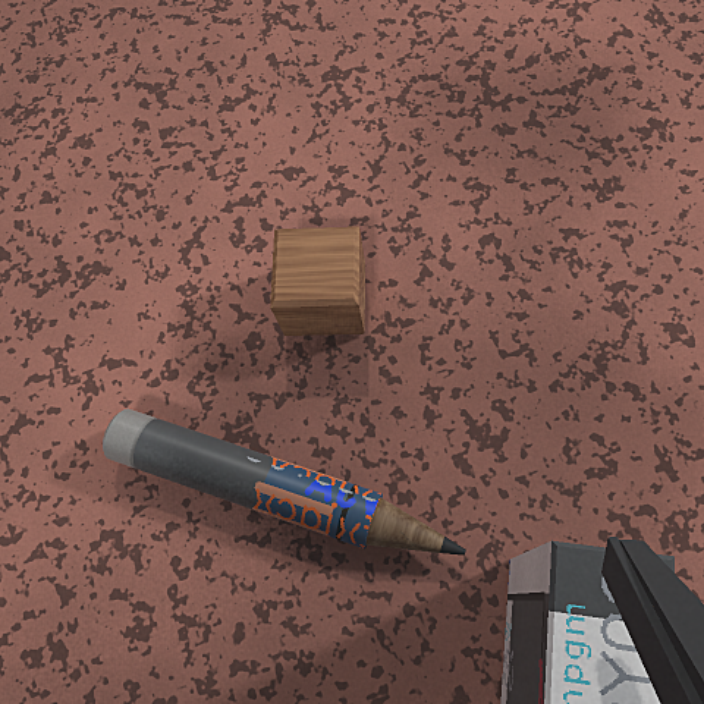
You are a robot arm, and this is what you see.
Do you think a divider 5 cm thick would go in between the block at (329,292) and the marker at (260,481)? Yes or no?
no

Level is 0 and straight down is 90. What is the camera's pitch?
around 70°

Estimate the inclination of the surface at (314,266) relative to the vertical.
around 90°

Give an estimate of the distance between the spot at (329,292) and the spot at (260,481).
around 5 cm

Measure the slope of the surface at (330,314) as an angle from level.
around 90°

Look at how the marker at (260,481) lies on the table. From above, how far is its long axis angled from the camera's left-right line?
around 19°

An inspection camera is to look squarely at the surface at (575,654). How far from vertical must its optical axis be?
around 0°

